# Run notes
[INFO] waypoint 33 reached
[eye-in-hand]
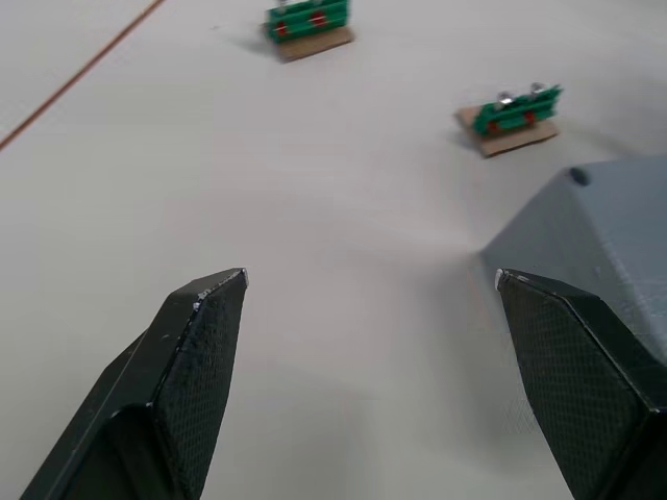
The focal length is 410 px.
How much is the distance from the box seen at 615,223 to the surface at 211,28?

Roughly 203 mm.

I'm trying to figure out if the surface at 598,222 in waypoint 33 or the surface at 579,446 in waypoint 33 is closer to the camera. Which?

The surface at 579,446 in waypoint 33.

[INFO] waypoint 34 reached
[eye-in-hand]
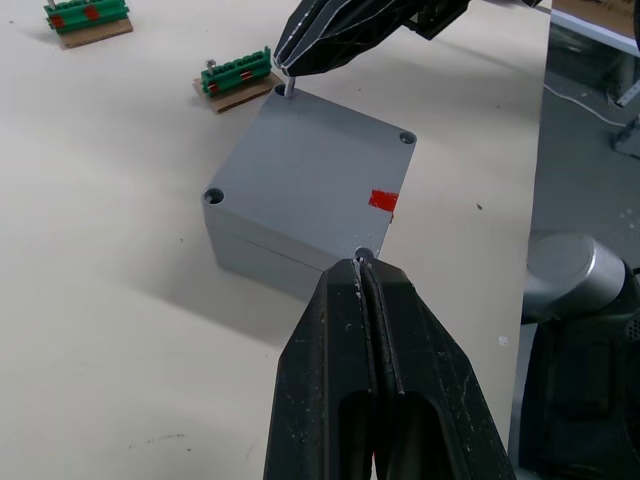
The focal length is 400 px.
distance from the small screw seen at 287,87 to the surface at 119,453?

Roughly 168 mm.

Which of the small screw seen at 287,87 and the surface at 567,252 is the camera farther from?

The surface at 567,252.

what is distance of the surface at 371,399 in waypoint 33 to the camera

Roughly 126 mm.

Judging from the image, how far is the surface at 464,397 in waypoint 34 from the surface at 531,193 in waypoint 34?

Roughly 229 mm.

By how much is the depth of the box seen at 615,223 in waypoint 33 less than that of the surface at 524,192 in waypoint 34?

133 mm.

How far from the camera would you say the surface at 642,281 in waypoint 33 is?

Roughly 111 mm.

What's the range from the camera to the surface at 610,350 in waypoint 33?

Roughly 63 mm.

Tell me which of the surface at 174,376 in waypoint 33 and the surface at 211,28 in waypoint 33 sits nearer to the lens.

The surface at 174,376 in waypoint 33.

